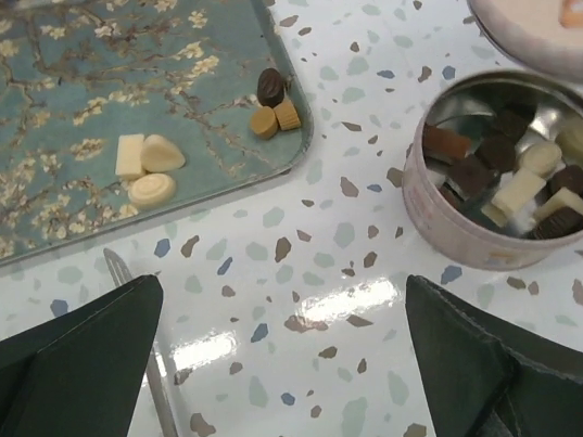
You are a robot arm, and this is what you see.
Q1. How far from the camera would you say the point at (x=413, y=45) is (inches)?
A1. It's about 15.5 in away.

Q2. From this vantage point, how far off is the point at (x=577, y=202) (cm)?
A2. Somewhere near 29.2 cm.

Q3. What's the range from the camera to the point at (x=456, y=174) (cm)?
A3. The depth is 31.4 cm.

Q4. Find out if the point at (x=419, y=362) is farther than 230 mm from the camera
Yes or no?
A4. no

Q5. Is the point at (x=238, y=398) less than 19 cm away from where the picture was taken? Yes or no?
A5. no

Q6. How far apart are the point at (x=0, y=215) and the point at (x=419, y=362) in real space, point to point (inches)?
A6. I'd say 14.2 in.

